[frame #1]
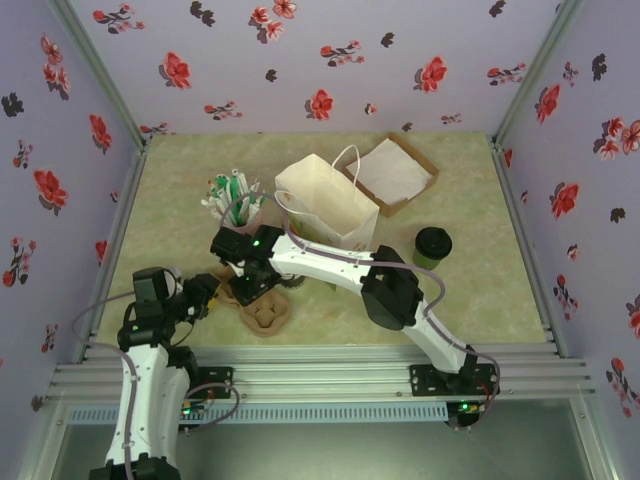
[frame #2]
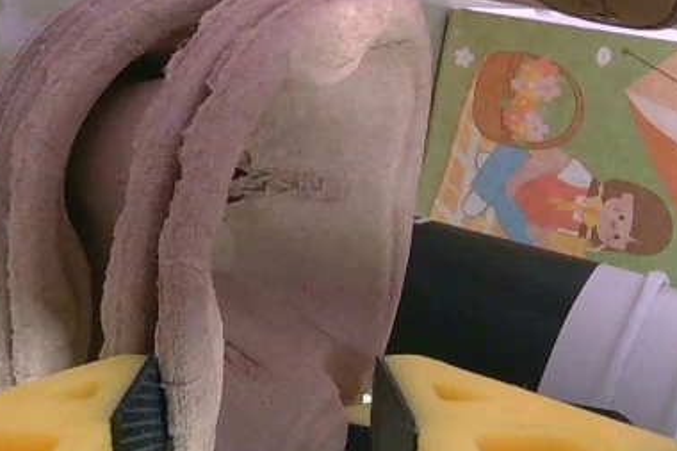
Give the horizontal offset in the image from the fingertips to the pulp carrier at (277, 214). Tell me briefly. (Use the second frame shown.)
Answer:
Around 0.2 cm to the right.
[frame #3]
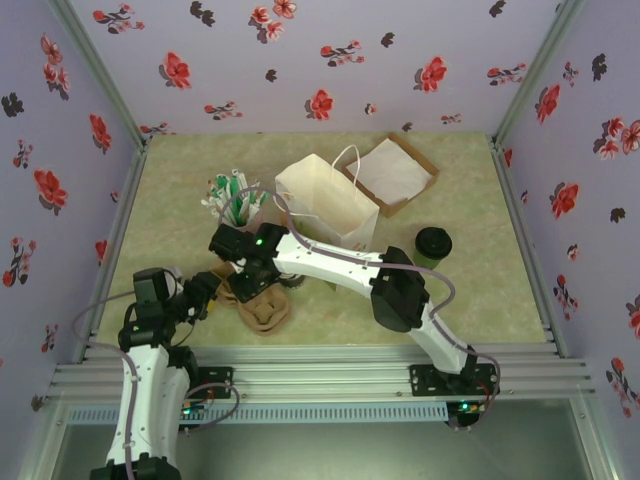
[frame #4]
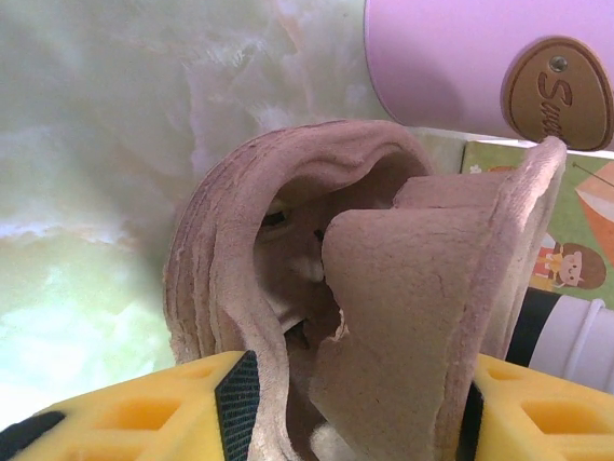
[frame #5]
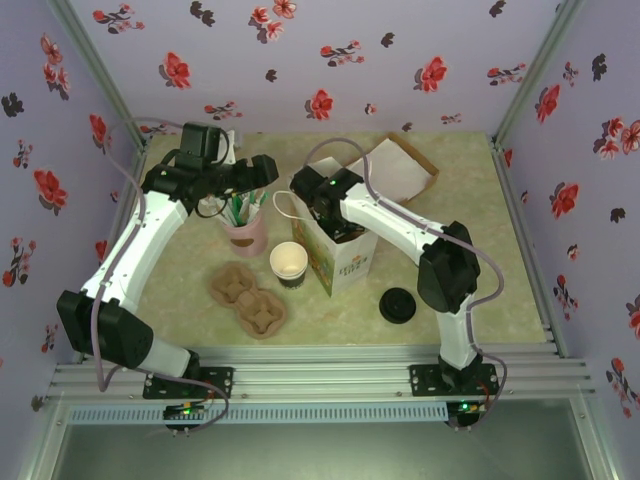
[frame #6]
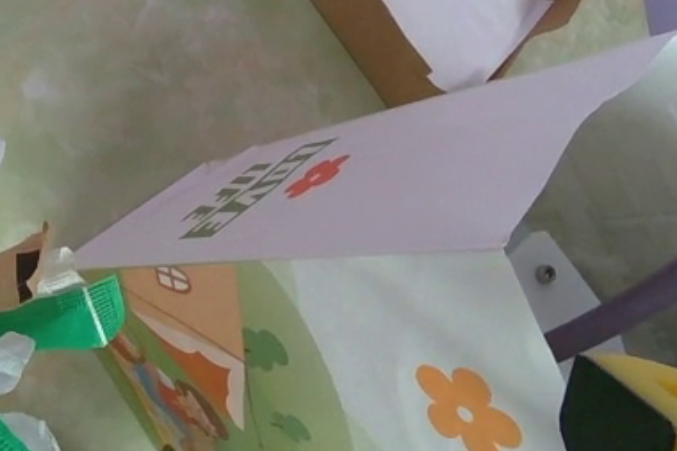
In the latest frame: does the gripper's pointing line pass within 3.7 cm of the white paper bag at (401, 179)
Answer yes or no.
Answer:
No
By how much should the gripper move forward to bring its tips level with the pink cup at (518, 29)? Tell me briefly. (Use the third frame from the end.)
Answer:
Approx. 9.7 cm.
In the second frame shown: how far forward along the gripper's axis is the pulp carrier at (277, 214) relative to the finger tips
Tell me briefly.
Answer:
About 7.1 cm.
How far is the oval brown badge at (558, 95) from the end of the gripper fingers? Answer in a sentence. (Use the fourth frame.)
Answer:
The fingertips are 12.1 cm from the oval brown badge at (558, 95).
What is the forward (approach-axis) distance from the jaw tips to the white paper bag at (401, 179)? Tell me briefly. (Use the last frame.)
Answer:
9.8 cm.
